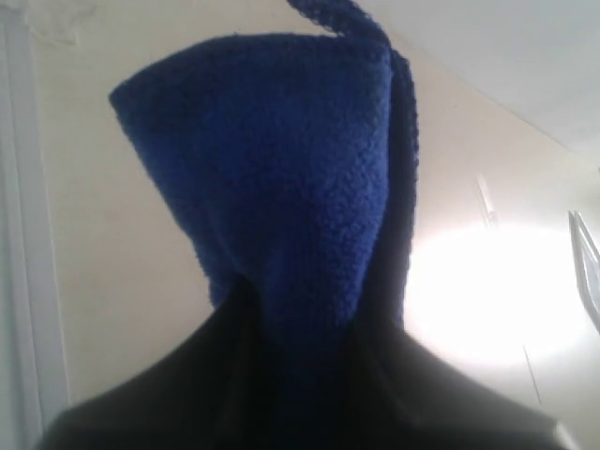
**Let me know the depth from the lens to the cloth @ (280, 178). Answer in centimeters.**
9.2 cm.

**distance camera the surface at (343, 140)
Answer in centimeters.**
9.3 cm.

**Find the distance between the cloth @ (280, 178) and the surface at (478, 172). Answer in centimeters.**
53.5 cm.

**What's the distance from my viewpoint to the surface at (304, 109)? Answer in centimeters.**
9.1 cm.

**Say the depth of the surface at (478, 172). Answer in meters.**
0.575 m.

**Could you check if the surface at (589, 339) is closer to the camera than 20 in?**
No.

